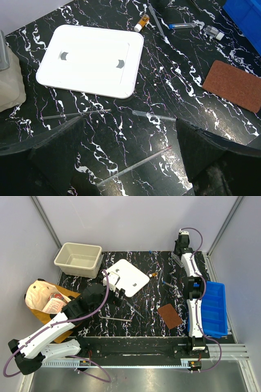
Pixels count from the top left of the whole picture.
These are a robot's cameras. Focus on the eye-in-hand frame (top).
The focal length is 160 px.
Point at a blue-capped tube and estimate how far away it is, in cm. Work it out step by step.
Pixel: (181, 25)
Endpoints: (168, 26), (195, 24)
Size in pixels = √((195 − 168)² + (26 − 24)²) = 27 px
True size ≈ 8.9 cm
Depth = focal length × true size / size in pixels = 160 × 8.9 / 27 = 52.7 cm
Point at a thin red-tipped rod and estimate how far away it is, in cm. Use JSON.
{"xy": [134, 165], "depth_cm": 38.4}
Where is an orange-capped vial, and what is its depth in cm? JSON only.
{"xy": [141, 22], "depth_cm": 50.8}
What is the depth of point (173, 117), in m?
0.417
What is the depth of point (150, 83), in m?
0.451
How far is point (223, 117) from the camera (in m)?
0.408
